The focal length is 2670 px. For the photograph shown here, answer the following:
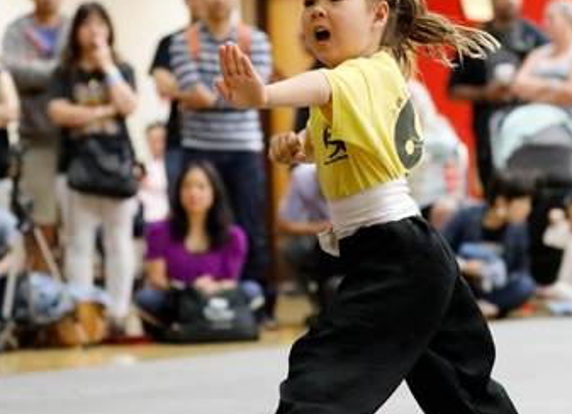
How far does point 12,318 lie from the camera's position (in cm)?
1186

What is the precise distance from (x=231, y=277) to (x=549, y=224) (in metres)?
2.25

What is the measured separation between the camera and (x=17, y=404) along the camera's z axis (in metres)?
8.47

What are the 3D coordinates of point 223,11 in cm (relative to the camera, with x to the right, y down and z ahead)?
(-30, -93, 1262)

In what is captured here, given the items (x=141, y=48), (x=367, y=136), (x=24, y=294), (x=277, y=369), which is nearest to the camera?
(x=367, y=136)

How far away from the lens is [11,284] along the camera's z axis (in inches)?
461

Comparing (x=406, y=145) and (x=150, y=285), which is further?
(x=150, y=285)

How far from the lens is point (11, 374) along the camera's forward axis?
10.2 m

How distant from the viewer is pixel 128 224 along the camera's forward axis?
12.6 meters

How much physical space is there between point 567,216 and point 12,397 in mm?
5555

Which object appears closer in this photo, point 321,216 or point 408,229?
point 408,229

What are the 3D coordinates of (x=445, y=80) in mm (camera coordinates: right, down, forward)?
(1057, -838, 17680)

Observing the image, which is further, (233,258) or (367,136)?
(233,258)

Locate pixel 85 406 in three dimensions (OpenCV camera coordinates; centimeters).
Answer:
(-62, 62, 830)

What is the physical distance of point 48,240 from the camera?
43.8 ft

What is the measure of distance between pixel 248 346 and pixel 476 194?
592cm

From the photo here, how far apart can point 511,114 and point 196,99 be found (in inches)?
93.2

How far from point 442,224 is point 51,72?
232cm

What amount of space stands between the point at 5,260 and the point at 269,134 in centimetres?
809

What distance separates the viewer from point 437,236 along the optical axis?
16.3 feet

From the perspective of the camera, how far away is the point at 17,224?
11836 millimetres

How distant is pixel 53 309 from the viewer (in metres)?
12.1

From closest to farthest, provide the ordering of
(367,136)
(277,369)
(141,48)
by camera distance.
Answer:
(367,136) < (277,369) < (141,48)
